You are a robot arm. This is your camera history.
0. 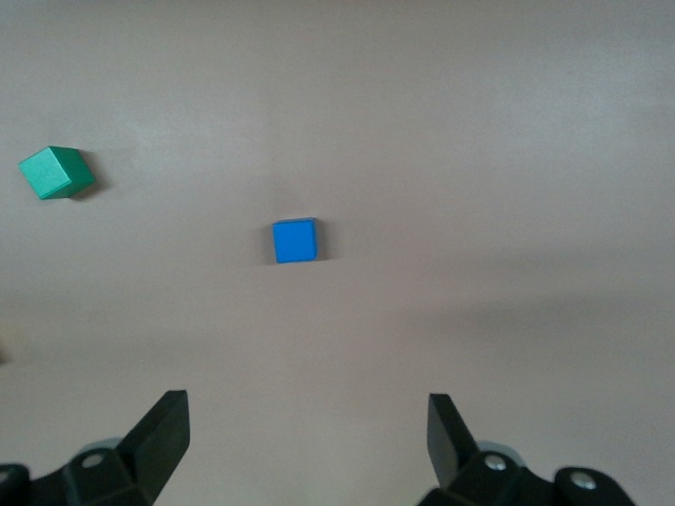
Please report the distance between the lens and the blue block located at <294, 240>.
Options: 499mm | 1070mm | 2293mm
499mm
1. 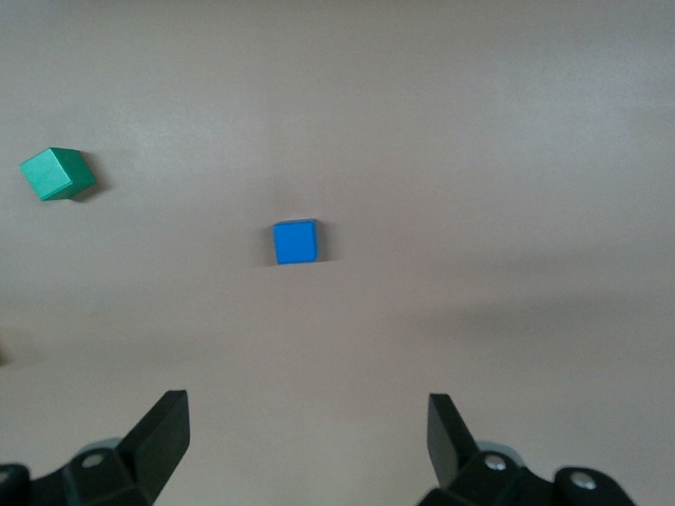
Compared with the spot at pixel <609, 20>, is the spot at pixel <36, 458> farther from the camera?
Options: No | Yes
Yes
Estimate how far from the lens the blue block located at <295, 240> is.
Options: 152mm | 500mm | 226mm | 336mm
500mm
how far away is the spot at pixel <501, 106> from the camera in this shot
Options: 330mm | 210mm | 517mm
517mm
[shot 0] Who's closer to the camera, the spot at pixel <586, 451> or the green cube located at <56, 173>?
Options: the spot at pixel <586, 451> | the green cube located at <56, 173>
the green cube located at <56, 173>
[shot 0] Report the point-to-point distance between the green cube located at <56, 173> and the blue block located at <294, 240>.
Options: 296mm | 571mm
296mm
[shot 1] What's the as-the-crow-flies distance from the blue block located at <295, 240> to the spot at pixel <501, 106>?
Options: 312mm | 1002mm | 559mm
312mm
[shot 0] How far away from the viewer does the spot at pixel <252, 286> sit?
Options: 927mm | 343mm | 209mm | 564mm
564mm
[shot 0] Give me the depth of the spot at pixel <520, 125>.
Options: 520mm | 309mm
520mm
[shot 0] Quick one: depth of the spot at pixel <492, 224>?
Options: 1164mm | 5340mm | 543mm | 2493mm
543mm
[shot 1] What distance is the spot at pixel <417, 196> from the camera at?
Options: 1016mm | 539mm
539mm
